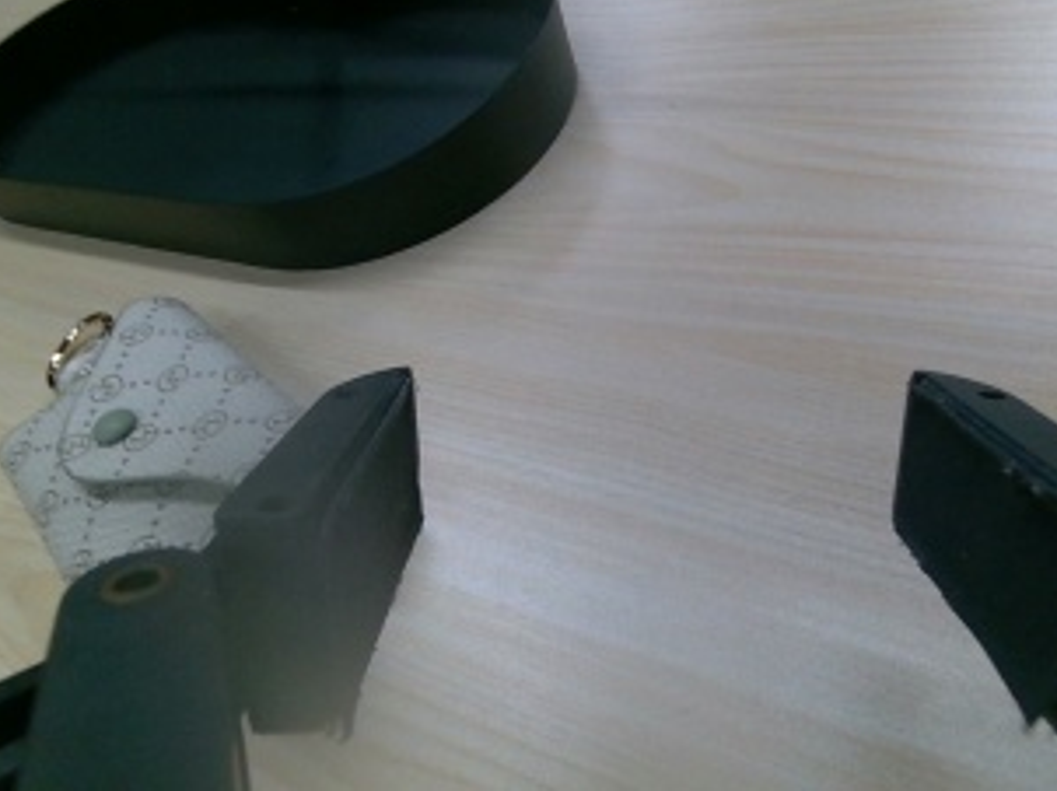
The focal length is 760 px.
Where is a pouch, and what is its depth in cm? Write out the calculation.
Location: (138, 453)
Endpoints: (56, 557), (217, 337)
Span in pixels = √((217 − 56)² + (557 − 337)²) = 273 px
Real span ≈ 6.4 cm
Depth = focal length × real span / span in pixels = 760 × 6.4 / 273 = 17.8 cm
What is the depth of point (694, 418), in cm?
17.8
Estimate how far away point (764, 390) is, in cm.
17.8
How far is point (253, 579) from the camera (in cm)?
6.8
